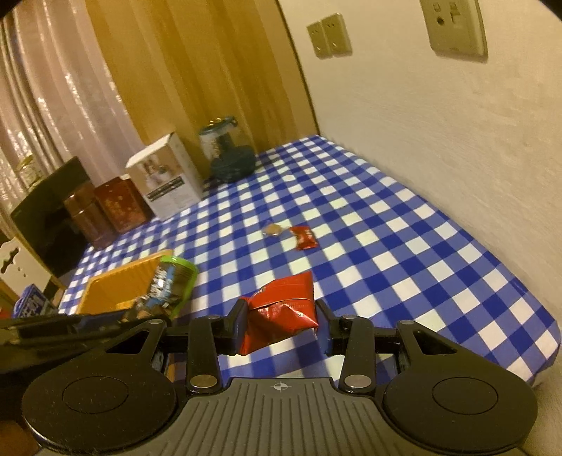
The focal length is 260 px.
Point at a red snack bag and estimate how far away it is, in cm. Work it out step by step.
Pixel: (281, 309)
Endpoints: (264, 285), (284, 339)
Size in the image = sqrt((284 - 264)^2 + (339 - 285)^2) = 58 px
Physical size: about 3.2 cm
Distance = focal length * physical size / size in the image = 260 * 3.2 / 58 = 14.3 cm
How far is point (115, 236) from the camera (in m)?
0.675
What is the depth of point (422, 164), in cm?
36.4
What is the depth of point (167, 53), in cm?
51.7
